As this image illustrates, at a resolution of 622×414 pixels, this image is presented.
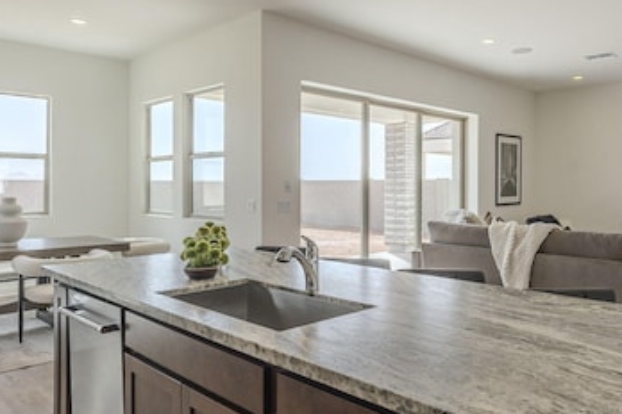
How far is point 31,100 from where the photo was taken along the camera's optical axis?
21.1ft

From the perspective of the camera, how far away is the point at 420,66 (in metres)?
6.30

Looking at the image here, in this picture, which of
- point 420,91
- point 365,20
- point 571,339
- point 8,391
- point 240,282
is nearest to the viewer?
point 571,339

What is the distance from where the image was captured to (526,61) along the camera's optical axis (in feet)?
20.8

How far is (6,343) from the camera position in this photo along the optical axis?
14.6ft

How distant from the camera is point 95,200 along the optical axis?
270 inches

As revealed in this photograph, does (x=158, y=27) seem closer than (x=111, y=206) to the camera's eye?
Yes

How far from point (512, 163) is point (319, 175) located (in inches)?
156

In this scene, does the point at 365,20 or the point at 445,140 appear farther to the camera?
the point at 445,140

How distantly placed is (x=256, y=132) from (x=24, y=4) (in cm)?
233

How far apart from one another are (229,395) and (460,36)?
16.0 feet

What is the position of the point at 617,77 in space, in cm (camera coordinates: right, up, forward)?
(454, 192, 713)

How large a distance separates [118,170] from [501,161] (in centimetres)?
547

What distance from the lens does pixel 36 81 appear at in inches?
250

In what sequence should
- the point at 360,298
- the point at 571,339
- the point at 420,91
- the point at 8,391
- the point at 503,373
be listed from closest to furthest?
the point at 503,373 < the point at 571,339 < the point at 360,298 < the point at 8,391 < the point at 420,91

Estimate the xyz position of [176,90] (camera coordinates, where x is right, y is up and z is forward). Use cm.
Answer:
(-153, 137, 611)

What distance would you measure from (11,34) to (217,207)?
9.54 ft

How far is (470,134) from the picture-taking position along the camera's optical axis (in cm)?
732

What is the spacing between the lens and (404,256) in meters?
6.68

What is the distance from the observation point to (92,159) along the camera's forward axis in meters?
6.80

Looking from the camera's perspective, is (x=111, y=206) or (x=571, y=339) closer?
(x=571, y=339)

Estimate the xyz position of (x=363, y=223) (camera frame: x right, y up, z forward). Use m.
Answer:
(0.64, -0.19, 6.10)

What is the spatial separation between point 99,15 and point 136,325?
13.4 feet
